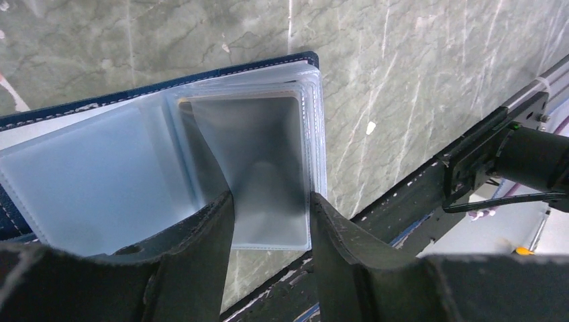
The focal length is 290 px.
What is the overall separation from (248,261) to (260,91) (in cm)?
12.7

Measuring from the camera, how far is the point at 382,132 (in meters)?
0.228

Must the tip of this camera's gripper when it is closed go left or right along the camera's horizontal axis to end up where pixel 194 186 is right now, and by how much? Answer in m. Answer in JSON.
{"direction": "left", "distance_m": 0.039}

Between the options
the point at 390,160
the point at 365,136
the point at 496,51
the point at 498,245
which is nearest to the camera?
the point at 365,136

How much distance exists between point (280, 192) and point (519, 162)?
304 millimetres

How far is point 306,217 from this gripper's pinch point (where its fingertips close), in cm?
2.2

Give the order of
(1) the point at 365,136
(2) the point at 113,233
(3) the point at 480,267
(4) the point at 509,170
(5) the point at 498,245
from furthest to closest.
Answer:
1. (5) the point at 498,245
2. (4) the point at 509,170
3. (1) the point at 365,136
4. (2) the point at 113,233
5. (3) the point at 480,267

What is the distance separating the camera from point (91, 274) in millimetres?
43

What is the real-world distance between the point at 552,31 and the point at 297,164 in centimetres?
38.6

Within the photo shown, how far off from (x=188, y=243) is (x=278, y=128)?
67 mm

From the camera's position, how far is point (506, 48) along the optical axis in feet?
0.940

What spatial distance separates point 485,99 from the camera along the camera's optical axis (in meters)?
0.301

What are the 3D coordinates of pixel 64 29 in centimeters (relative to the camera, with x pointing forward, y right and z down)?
(10.7, -8.2, -5.0)

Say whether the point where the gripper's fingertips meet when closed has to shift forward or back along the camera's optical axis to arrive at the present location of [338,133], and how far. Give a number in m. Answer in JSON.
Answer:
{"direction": "forward", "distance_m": 0.054}

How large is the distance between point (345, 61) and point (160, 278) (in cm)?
16.5

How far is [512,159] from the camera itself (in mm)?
314

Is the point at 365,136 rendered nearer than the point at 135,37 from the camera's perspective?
No

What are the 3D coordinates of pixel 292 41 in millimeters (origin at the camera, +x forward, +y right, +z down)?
(158, 5, -66)

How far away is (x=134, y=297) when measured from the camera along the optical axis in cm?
5.3

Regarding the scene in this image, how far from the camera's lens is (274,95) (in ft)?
0.407

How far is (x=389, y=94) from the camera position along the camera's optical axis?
217 mm

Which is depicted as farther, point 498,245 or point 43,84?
point 498,245

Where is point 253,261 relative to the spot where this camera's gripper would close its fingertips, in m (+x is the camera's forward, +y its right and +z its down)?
(0.054, -0.015, 0.052)

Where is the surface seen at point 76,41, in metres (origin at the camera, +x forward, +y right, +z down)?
(0.110, -0.079, -0.046)

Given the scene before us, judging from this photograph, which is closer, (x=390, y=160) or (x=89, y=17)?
(x=89, y=17)

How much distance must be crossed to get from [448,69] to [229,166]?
0.215 metres

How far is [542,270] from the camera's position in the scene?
0.033 meters
